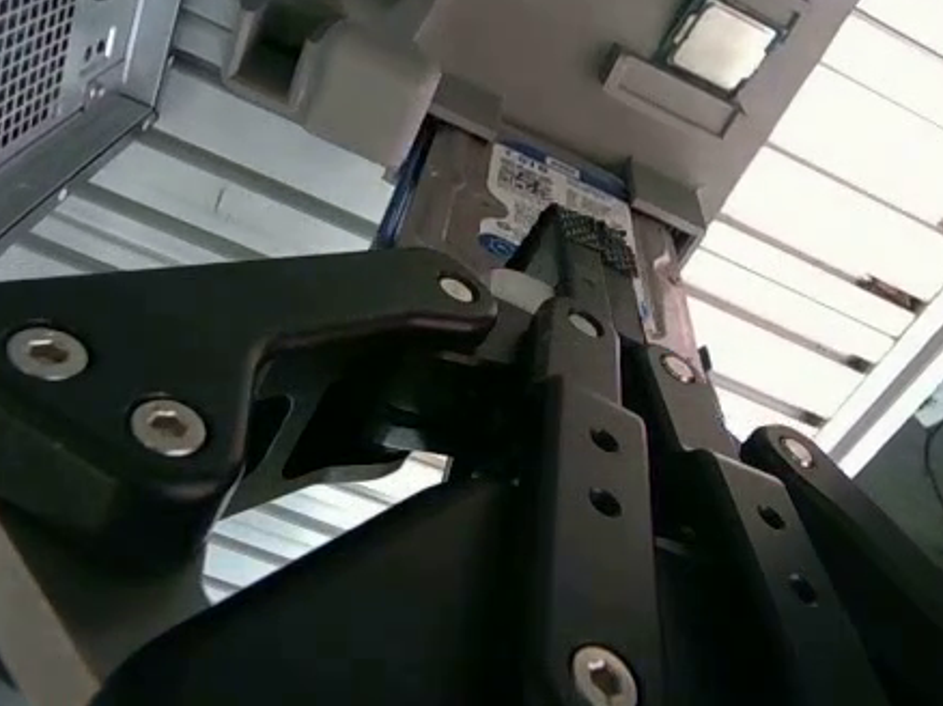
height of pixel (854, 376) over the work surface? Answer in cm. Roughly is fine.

0 cm

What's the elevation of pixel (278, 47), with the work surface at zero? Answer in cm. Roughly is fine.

2 cm

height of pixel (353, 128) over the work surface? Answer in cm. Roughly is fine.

15 cm

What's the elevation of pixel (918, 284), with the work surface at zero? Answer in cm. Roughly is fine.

0 cm

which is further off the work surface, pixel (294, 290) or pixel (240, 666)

pixel (240, 666)

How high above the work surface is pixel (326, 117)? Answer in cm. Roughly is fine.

15 cm

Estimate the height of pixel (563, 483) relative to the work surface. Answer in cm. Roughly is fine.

29 cm

